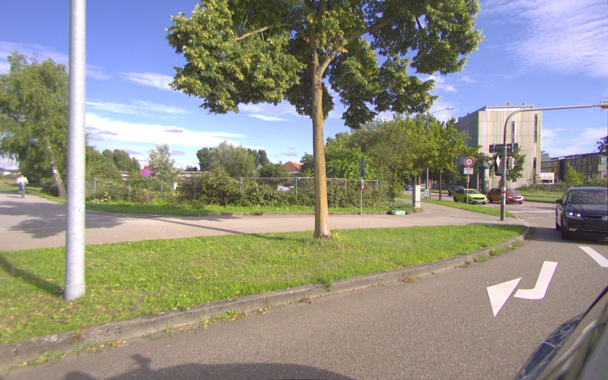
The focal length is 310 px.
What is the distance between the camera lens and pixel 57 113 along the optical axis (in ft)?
90.2

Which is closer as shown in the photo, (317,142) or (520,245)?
(317,142)

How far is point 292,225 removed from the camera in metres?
10.9

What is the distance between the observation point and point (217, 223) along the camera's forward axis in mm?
10819

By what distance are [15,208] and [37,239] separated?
10058mm

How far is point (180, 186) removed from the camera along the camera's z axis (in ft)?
70.1

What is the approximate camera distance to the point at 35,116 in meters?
25.9

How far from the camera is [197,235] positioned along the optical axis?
8.29 meters

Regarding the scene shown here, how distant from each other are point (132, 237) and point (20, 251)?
2.23 m

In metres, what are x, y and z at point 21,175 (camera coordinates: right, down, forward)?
(-21.75, -0.78, 24.56)

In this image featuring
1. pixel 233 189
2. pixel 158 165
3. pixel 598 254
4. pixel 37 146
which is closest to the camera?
pixel 598 254

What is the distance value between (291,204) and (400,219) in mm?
7543

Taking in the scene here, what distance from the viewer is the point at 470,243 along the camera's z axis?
7.73 metres

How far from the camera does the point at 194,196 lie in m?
20.8

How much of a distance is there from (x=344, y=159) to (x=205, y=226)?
574 inches

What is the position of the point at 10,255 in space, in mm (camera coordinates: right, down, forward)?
(-5549, 1271, 6023)

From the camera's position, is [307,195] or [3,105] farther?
[3,105]

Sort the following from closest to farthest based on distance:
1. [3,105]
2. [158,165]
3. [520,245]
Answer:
1. [520,245]
2. [3,105]
3. [158,165]

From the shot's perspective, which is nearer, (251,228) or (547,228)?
(251,228)

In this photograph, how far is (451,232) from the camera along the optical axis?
1013 centimetres

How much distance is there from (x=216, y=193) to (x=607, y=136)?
51.2 metres

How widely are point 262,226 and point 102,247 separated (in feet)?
15.5

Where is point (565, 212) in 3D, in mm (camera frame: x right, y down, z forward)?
(8639, 827, 10226)
